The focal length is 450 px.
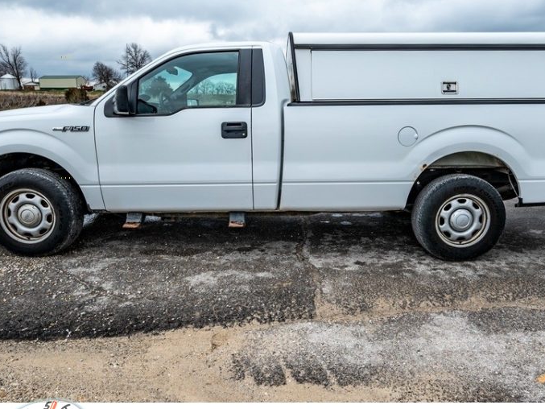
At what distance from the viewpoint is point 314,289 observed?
362 cm

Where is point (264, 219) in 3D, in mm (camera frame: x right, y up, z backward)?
(-98, -185, -5703)

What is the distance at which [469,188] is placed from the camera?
4.00 m

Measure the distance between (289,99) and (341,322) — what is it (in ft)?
6.84

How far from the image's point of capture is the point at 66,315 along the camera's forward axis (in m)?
3.26

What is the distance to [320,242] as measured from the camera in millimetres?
4778

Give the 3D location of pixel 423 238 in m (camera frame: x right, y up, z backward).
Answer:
(1.39, -0.31, -4.11)

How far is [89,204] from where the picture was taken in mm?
4256

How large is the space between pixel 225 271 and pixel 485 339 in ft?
6.92

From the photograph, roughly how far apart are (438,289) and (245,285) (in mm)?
1557

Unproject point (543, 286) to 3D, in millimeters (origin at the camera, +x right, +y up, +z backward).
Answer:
(2242, -674, -3678)

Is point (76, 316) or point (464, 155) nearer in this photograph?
point (76, 316)

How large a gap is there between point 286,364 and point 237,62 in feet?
8.94

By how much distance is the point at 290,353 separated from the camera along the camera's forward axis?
108 inches

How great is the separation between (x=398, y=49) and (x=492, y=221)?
5.82ft

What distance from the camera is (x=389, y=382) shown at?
245 centimetres

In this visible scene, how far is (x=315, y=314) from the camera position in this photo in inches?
127

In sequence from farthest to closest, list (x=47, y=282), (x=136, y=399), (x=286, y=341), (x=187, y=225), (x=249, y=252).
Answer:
(x=187, y=225), (x=249, y=252), (x=47, y=282), (x=286, y=341), (x=136, y=399)

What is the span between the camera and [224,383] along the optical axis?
2483 mm

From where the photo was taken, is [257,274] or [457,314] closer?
[457,314]

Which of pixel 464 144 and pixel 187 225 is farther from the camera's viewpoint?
pixel 187 225

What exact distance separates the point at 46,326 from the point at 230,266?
5.01ft

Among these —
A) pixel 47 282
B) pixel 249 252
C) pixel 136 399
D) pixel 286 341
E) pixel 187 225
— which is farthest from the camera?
pixel 187 225
